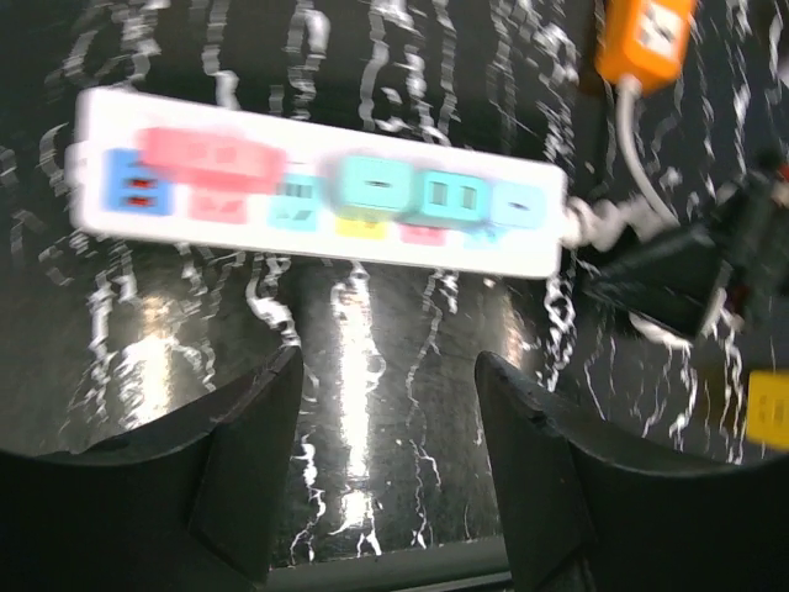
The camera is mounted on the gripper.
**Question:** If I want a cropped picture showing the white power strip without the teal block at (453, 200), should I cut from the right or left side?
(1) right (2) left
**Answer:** 1

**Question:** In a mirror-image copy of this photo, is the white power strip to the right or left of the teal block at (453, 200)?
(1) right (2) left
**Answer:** 1

